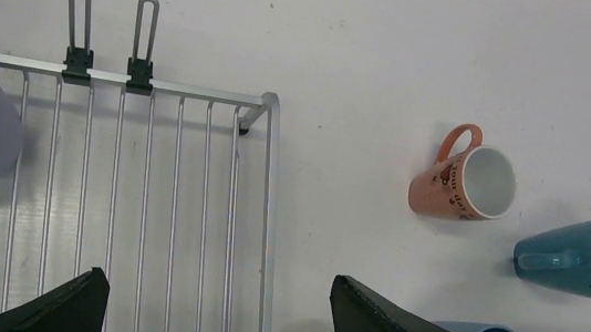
how far away is the blue cup at column 552, row 258 from the camera in this shot
Measure in millimetres.
Answer: 427 millimeters.
how far away is the salmon-pink mug from the camera in this shot
Measure in millimetres.
Answer: 429 millimeters.
how far away is the dish rack from the camera in this shot
Measure in millimetres.
Answer: 388 millimeters.
What gripper opening do I need for the salmon-pink mug in millimetres?
Answer: 78 millimeters.
In the actual world, the dish rack at column 142, row 180 is how far from the salmon-pink mug at column 476, row 194 in millimetres?
Answer: 327 millimeters.
